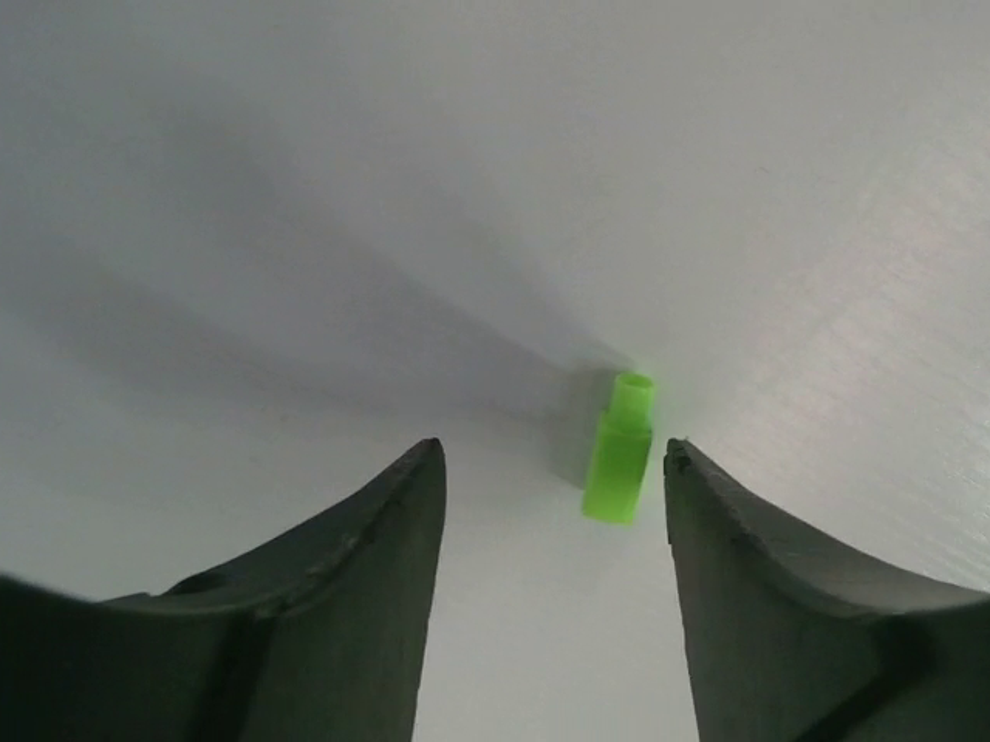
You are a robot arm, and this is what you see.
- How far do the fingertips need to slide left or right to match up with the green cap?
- Maybe 0.5 in to the right.
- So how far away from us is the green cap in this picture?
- It's 6.0 in away.
